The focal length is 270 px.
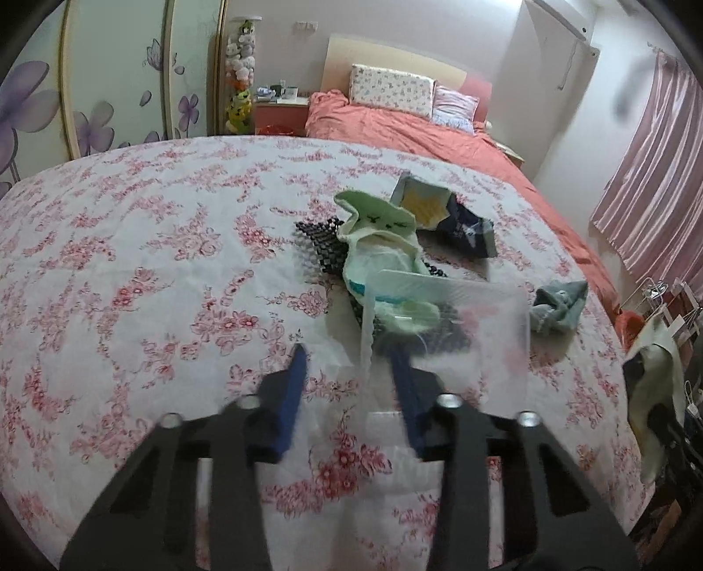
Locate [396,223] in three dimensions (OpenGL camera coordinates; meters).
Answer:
(0.035, 0.049, -0.203)

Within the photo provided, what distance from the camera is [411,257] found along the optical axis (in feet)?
0.62

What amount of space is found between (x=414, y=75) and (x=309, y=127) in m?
1.06

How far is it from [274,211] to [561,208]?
10.447 ft

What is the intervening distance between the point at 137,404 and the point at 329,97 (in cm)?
202.5

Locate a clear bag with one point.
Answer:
(444,334)

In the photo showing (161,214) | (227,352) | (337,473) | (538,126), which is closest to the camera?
(337,473)

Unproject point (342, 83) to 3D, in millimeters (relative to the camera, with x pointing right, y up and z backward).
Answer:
(-70, 1579, -1659)

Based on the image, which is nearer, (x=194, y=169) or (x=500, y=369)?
(x=500, y=369)

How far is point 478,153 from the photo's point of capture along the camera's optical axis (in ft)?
4.87

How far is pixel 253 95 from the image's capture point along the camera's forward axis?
5.057ft

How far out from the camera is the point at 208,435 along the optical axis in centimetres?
6.2

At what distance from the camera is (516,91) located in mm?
1733

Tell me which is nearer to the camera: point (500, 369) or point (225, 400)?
point (225, 400)

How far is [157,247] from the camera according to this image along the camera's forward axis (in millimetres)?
168

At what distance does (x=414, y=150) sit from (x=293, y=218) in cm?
118.6

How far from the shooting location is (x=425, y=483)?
105 mm

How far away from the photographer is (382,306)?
0.15m
